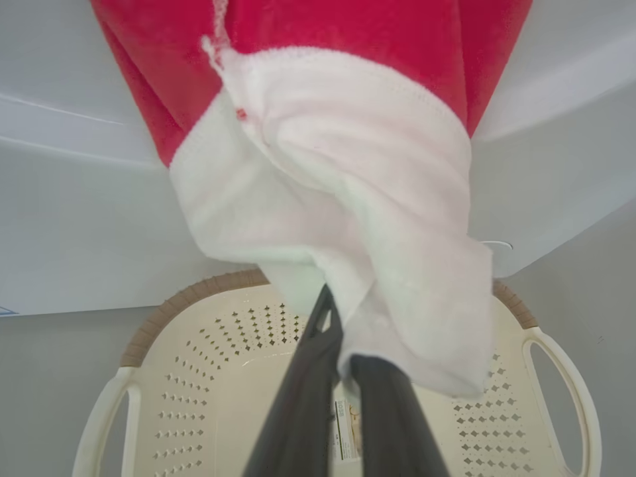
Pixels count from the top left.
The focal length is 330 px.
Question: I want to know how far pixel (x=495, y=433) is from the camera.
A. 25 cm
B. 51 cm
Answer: A

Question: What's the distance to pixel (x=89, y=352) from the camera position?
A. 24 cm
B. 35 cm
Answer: B

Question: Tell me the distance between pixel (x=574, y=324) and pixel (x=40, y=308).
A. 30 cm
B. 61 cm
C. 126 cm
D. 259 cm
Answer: B

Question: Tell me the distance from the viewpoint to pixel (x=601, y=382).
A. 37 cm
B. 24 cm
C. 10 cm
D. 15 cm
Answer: A

